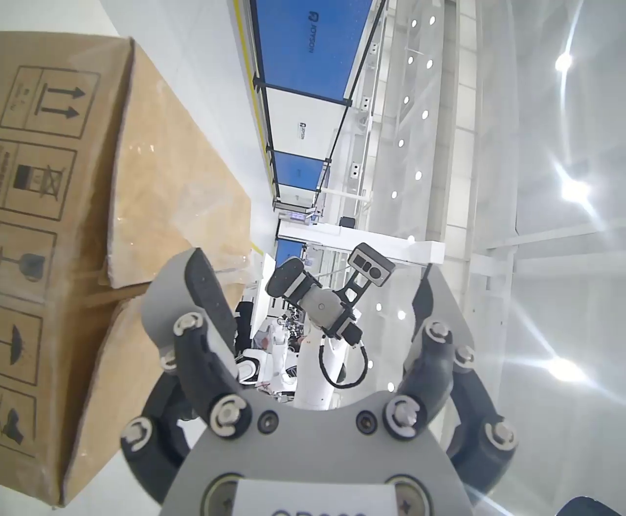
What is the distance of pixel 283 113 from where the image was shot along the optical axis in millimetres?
3170

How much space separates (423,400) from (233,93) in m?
2.709

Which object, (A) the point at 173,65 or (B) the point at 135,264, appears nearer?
(B) the point at 135,264

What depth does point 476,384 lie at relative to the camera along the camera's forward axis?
0.075 meters

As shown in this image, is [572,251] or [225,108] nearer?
[225,108]

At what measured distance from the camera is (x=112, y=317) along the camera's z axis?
109 millimetres

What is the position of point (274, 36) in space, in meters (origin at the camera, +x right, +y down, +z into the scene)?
(-0.425, -2.088, 2.086)

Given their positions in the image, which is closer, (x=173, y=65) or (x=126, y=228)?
(x=126, y=228)

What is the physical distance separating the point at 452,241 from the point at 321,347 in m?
6.023

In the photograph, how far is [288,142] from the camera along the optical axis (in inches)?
151.25

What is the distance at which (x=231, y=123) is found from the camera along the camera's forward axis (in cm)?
222.3

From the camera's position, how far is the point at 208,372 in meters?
0.070

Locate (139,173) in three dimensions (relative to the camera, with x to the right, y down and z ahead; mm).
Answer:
(-89, -42, 111)

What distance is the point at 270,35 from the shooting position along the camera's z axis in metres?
2.093

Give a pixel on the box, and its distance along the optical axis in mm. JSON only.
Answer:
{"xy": [161, 160], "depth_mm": 128}

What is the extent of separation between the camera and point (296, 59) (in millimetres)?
2316

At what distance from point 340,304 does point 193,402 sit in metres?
0.258

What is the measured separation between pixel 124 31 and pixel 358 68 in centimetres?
215.4
